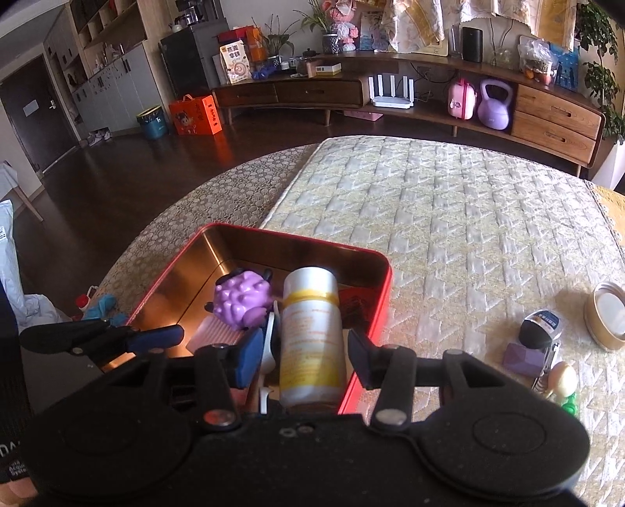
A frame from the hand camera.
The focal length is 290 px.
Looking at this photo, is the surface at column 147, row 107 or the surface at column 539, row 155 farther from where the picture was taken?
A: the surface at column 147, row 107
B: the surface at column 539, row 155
A
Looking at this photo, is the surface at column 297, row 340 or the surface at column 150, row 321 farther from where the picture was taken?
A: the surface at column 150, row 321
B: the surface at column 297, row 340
A
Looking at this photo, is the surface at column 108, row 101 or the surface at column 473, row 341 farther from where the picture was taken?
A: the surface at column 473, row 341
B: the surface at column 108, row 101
B
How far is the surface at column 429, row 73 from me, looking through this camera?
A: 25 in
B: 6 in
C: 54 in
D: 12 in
C
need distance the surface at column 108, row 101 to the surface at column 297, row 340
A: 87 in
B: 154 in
B
